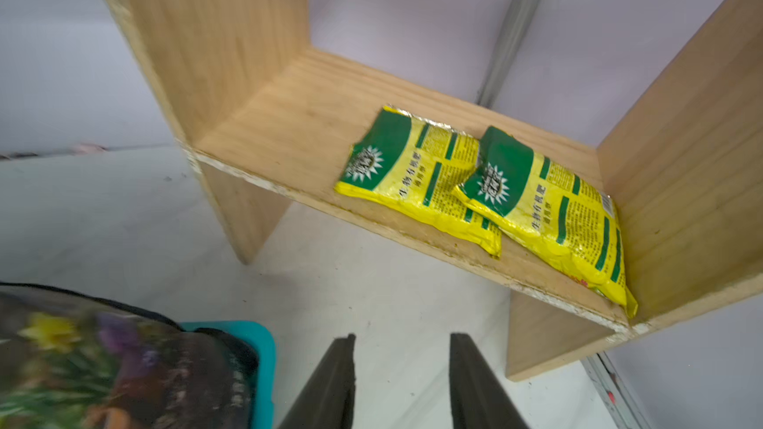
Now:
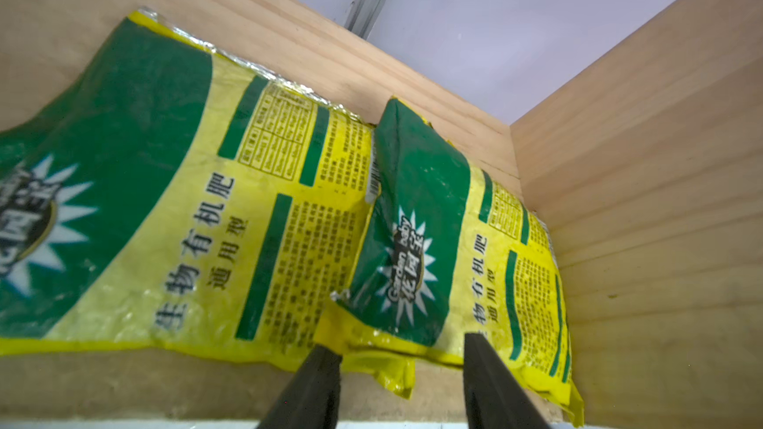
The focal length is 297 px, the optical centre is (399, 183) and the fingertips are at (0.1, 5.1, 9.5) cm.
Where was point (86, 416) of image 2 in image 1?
[377, 223]
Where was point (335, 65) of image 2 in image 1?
[461, 119]
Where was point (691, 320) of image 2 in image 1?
[698, 226]
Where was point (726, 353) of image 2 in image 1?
[716, 237]
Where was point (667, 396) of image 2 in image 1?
[686, 278]
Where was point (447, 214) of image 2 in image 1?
[518, 171]
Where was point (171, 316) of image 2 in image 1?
[403, 192]
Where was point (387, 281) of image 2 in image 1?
[481, 186]
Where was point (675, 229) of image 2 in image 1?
[688, 176]
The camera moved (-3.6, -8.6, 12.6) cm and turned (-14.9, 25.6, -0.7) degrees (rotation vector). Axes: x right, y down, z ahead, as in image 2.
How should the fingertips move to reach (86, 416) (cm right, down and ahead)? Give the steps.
Same point in image 1: (377, 223)
Lens distortion: small
With the camera's turn undone = (377, 223) rotated by (14.9, -25.6, 0.7) degrees = (228, 143)
Disparity in y = 143 - 416 = -273 px
Pixels from centre = 143 - 183 = -40 px
Depth = (focal length · move down - pixels from centre · move ahead) / disparity = (297 · (-8.6) - (-40) · 12.6) / (-273) = (-2554.2 - (-504)) / (-273) = -2050.2 / (-273) = 7.5 cm
Right of the camera ≈ -7.9 cm
Down from the camera ≈ 5.5 cm
Offset = (right, down, depth) - fingertips = (-7.9, 5.5, 7.5) - (0.1, 5.1, 9.5) = (-8.0, 0.4, -2.0) cm
Between the fingers? no
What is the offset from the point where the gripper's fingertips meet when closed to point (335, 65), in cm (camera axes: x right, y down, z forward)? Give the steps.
Same point in image 1: (461, 119)
Lens distortion: small
With the camera's turn undone = (461, 119) rotated by (14.9, -25.6, 0.7) degrees = (326, 29)
Disparity in y = 29 - 65 = -36 px
Pixels from centre = 29 - 183 = -154 px
Depth = (focal length · move down - pixels from centre · move ahead) / disparity = (297 · (-8.6) - (-154) · 12.6) / (-36) = (-2554.2 - (-1940.4)) / (-36) = -613.8 / (-36) = 17.0 cm
Right of the camera ≈ -3.7 cm
Down from the camera ≈ -6.2 cm
Offset = (right, down, depth) - fingertips = (-3.7, -6.2, 17.0) - (0.1, 5.1, 9.5) = (-3.8, -11.3, 7.5) cm
Between the fingers? no
